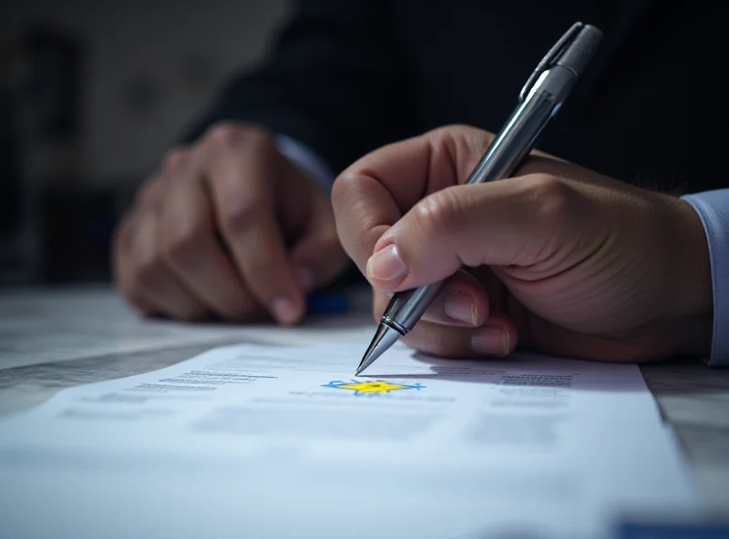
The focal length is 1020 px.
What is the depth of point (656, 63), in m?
0.492
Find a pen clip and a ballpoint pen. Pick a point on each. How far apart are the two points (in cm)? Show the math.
Pen clip: at (550, 58), depth ≈ 33.3 cm
Ballpoint pen: at (501, 162), depth ≈ 32.2 cm
Offset in the image plane ≈ 3.9 cm
Depth offset = 33.3 − 32.2 = 1.1 cm
Total distance = √(offset in the image plane² + depth offset²) = √(3.9² + 1.1²) = 4.1 cm
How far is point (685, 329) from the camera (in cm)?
33.4
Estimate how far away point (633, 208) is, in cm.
30.9
